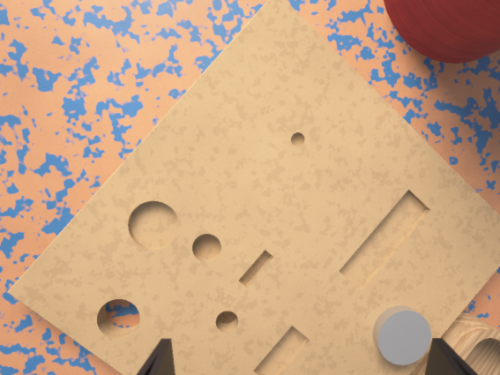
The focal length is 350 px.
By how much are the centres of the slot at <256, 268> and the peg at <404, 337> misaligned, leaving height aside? Around 8.1 cm
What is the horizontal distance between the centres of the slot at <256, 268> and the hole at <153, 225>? Around 5.1 cm
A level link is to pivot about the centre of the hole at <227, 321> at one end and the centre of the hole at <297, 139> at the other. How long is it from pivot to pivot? Around 9.2 cm
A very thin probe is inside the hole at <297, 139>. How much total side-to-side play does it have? Around 0.7 cm
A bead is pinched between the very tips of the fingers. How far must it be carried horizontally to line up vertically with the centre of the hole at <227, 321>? Around 2.7 cm
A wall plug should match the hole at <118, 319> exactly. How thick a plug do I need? Around 1.9 cm
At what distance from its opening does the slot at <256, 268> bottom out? Around 0.5 cm
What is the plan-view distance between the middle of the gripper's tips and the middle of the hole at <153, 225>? Around 6.0 cm
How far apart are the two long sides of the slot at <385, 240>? Around 1.6 cm
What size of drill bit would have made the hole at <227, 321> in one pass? Around 1.1 cm
